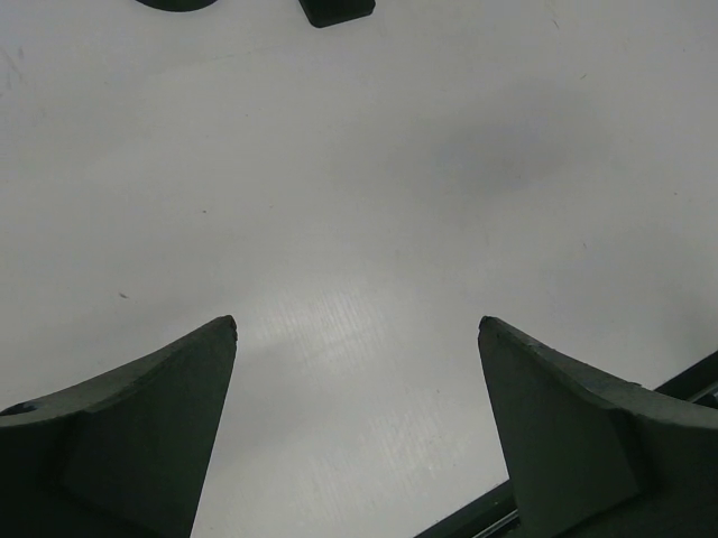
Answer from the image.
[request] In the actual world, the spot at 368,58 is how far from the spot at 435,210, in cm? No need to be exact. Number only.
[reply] 16
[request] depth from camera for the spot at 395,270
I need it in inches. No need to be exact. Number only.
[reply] 16
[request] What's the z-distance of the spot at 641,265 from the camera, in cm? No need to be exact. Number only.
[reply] 48
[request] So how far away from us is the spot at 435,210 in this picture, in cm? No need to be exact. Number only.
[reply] 42
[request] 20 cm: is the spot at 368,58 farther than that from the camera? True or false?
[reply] True
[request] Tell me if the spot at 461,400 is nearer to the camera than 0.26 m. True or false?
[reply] False
